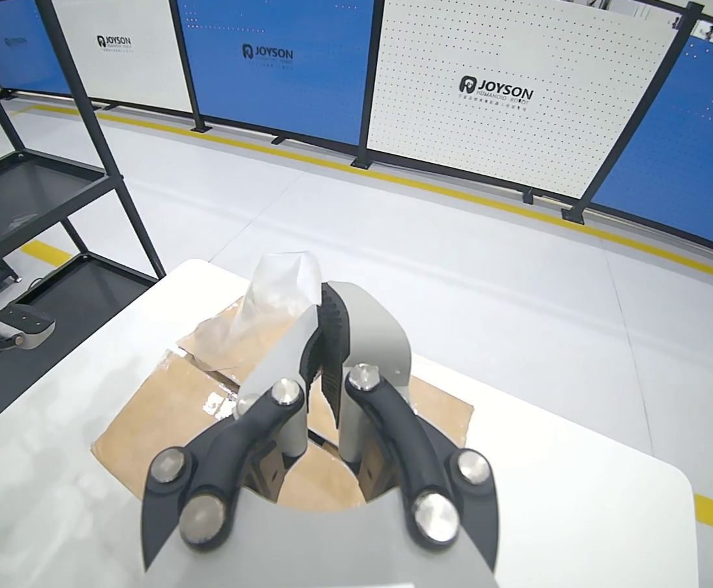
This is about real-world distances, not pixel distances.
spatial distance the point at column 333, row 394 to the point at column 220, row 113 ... 298.0 cm
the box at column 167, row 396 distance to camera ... 28.9 cm
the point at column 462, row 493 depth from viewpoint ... 6.7 cm
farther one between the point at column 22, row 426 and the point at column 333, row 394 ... the point at column 22, row 426
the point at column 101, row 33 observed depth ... 219.6 cm
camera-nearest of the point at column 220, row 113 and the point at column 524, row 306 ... the point at column 524, row 306
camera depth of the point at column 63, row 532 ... 34.0 cm
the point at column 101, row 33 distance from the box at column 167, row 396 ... 346.3 cm
